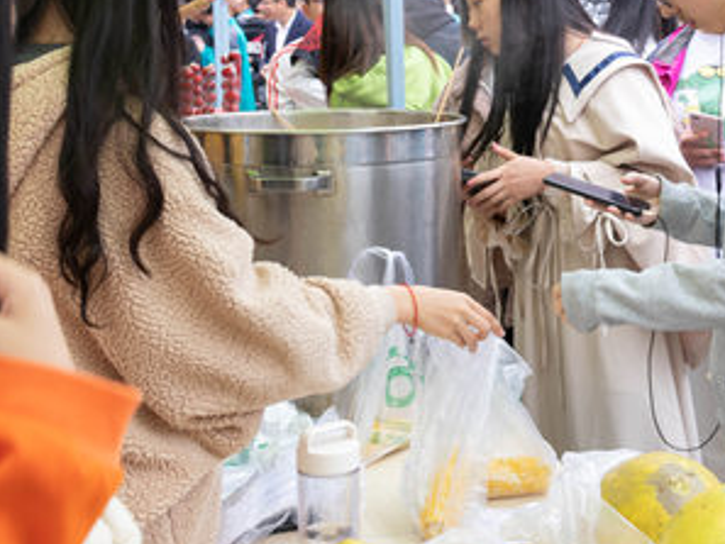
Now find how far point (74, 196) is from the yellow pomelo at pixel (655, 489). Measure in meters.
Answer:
Best guess: 0.704 m.
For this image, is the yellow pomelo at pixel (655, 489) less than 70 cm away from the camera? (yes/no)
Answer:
no
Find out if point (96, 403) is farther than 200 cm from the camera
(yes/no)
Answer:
no
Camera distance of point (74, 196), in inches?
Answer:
Close to 53.0 in.
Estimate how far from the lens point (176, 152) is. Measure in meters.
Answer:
It's about 1.408 m away.
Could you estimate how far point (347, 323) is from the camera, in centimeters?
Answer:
152.7 cm or so.
